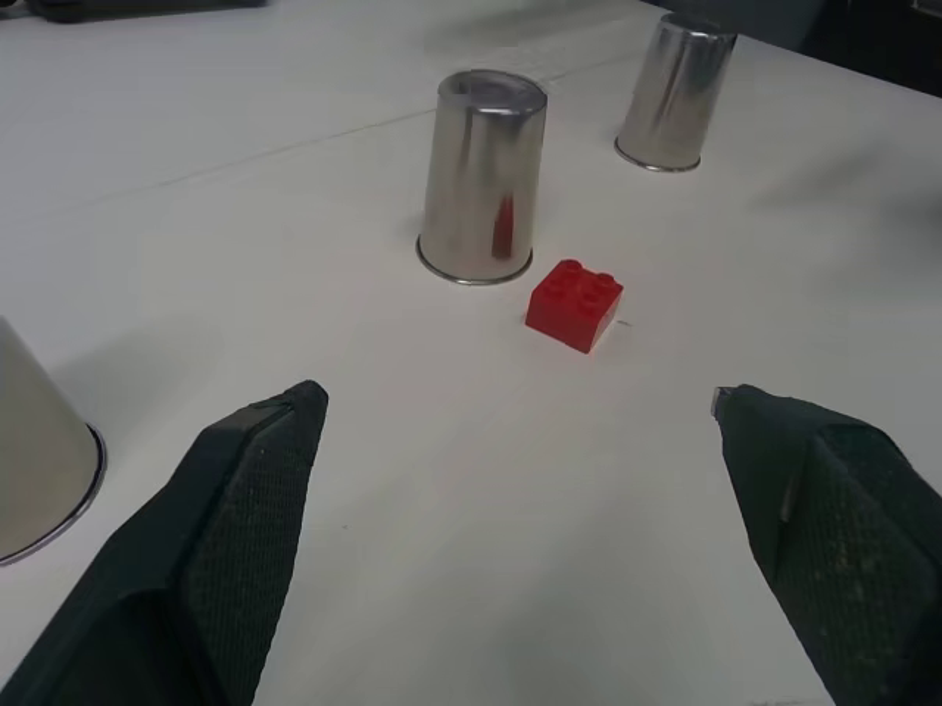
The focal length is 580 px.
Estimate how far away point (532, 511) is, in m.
0.187
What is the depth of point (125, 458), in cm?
19.6
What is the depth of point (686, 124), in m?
0.368
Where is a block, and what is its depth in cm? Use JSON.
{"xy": [574, 306], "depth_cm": 24.4}
